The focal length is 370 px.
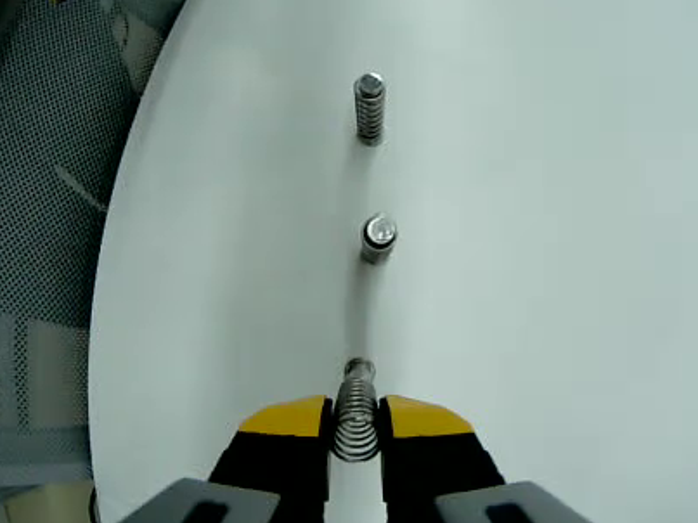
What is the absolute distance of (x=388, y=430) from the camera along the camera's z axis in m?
0.094

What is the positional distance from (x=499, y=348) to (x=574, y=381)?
0.062 m

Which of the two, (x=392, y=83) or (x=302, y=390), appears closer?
(x=302, y=390)

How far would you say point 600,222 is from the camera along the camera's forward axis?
0.207 meters

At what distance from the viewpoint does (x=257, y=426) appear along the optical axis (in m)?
0.087

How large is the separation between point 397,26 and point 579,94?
0.152 meters

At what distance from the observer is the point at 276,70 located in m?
0.233

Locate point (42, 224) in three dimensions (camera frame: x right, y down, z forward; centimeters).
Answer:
(-24.0, -2.2, 21.0)

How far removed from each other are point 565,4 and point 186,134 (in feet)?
1.150

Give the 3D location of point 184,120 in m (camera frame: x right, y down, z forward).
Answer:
(-0.121, -0.100, 0.232)

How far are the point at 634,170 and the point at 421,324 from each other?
20.4 centimetres

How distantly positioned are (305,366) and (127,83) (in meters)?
0.280

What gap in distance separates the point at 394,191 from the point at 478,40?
5.67 inches

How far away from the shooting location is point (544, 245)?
208 mm

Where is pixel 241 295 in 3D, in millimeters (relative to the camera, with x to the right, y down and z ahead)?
(-65, 21, 215)

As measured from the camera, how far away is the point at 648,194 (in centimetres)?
20.7

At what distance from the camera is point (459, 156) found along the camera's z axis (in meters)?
0.218

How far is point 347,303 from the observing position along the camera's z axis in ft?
0.693

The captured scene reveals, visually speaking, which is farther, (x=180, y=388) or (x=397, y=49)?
(x=397, y=49)

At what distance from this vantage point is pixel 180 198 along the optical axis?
225 mm
